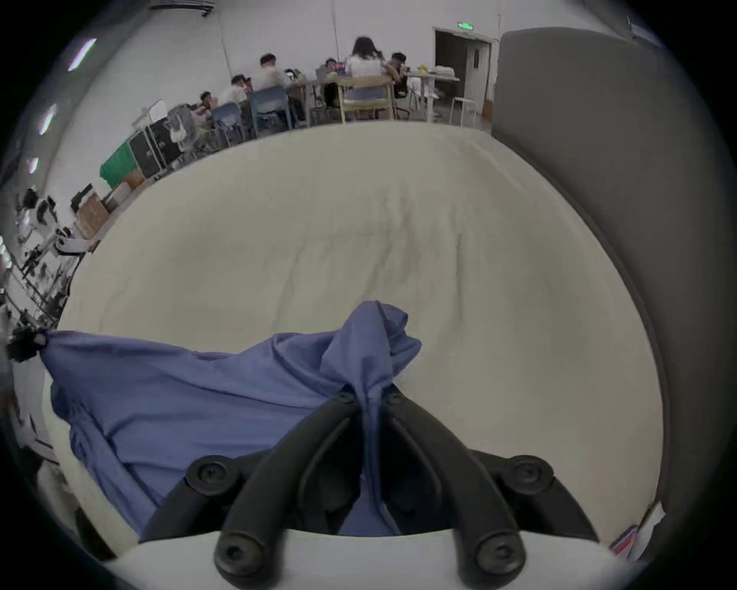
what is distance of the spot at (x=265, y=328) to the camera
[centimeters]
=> 22.2 centimeters.
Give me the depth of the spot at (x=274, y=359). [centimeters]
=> 14.4 centimeters.
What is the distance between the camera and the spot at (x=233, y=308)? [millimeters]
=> 240 millimeters.
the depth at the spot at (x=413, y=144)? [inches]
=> 20.2 inches.
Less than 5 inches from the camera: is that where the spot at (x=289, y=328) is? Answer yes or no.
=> No.
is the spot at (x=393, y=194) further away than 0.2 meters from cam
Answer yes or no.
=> Yes.
